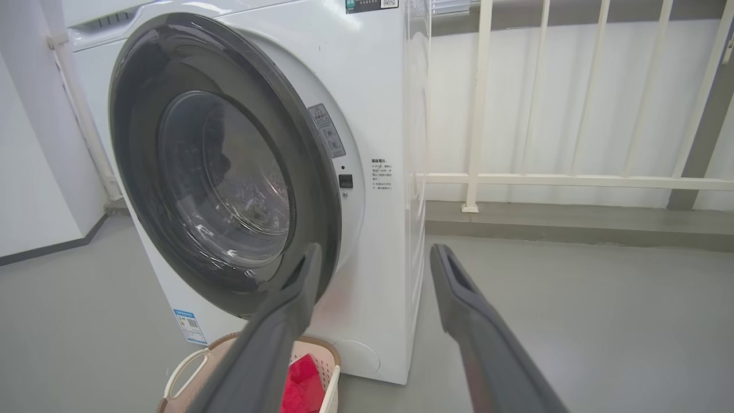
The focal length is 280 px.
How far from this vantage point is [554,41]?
1.044 metres

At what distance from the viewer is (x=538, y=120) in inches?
45.87

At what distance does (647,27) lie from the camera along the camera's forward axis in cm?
95.7

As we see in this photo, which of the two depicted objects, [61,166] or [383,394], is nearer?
[383,394]

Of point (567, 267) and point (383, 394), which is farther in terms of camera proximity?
point (567, 267)

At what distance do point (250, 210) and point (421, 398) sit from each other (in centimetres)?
53.4

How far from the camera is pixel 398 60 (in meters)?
0.351

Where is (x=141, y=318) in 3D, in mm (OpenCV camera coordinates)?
(-740, 294, 916)

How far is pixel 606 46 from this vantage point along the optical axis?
3.309ft

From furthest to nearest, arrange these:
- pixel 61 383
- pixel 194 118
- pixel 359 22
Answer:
pixel 61 383
pixel 194 118
pixel 359 22

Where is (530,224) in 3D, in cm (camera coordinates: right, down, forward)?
(69.9, -2.4, 116.8)

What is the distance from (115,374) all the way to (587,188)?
1.836 metres

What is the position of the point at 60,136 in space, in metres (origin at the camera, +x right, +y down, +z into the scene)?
(-1.686, -0.520, 1.483)

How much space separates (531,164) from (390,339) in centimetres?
110.6

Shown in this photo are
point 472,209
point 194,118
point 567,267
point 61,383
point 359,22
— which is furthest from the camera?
point 472,209

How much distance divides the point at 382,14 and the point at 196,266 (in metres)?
0.548

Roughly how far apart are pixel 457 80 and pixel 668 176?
3.197 feet

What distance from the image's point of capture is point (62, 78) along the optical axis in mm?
1537

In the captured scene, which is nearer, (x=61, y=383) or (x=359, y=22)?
(x=359, y=22)

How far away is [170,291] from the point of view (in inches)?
26.67

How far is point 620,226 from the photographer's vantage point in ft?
3.563

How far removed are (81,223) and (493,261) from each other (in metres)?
2.140

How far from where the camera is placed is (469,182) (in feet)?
4.191
